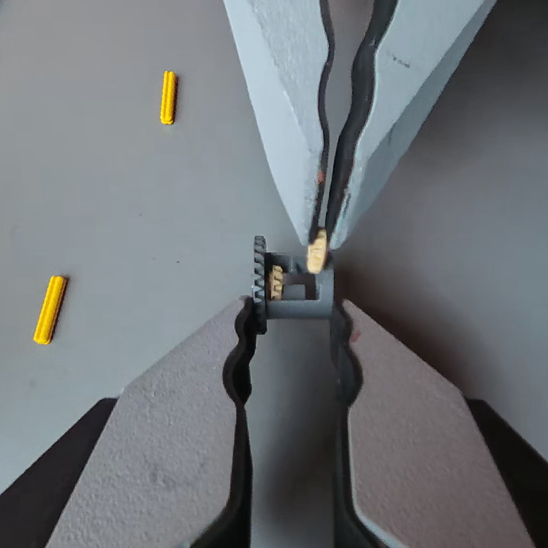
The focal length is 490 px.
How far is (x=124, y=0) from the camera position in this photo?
23.1cm

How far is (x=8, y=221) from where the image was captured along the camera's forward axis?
18.2 cm

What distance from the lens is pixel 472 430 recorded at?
8.2 cm

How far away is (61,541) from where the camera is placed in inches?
2.54

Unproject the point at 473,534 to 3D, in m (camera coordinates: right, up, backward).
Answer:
(0.029, -0.037, -0.063)

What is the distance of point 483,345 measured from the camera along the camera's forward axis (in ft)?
0.53

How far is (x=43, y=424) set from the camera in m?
0.15

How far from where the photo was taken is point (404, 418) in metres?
0.09

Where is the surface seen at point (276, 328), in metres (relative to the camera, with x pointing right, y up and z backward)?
(0.001, -0.020, -0.164)

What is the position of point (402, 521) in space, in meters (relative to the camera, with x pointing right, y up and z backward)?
(0.019, -0.037, -0.065)

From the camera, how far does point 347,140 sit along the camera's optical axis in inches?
4.79

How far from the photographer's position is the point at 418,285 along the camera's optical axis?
17.2 centimetres
